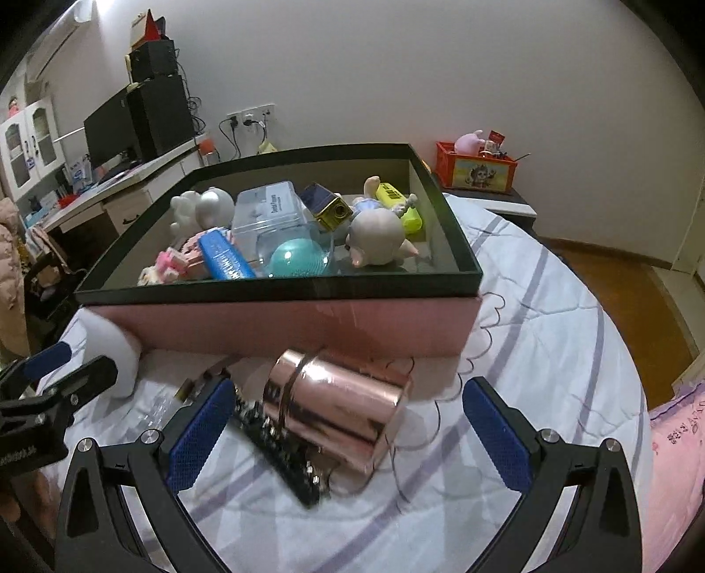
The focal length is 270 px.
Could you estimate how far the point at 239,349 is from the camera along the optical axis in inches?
5.78

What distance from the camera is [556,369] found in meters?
0.121

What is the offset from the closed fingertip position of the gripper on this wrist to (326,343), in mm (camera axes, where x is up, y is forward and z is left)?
(16, 6, 12)

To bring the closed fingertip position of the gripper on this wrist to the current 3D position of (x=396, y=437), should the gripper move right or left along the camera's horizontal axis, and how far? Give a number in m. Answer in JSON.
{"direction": "right", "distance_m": 0.022}

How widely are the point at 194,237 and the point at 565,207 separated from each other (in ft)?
5.661

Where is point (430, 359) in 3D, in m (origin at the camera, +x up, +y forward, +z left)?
(-0.031, 0.140, -0.045)

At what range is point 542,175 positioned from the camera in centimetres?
102.2

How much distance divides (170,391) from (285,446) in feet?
0.289

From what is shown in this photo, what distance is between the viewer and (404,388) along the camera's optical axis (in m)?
0.094

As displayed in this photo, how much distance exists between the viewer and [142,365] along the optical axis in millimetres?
149

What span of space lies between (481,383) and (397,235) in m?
0.109

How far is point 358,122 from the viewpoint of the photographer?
0.991m

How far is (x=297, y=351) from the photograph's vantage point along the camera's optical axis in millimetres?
111

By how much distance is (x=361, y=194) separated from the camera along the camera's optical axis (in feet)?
0.948

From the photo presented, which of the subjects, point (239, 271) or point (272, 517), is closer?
point (272, 517)

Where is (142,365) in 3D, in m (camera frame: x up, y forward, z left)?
(-0.045, 0.149, 0.146)

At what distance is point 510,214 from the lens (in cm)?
85.9

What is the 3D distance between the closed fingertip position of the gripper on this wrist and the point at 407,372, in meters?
0.031

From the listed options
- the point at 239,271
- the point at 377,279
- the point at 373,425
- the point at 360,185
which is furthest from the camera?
the point at 360,185

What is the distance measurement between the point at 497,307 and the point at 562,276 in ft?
0.281

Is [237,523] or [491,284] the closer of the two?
[237,523]

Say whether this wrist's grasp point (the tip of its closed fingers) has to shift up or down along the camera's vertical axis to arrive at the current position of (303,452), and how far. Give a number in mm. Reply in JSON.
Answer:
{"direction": "down", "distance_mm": 30}

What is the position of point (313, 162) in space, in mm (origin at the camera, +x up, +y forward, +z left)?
(157, 277, 38)

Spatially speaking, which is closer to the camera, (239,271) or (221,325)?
(221,325)

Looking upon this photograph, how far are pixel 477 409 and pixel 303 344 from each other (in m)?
0.089

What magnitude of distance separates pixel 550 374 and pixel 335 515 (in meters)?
0.135

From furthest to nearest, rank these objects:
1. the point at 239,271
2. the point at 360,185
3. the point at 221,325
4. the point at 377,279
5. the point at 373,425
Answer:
the point at 360,185 → the point at 239,271 → the point at 221,325 → the point at 377,279 → the point at 373,425
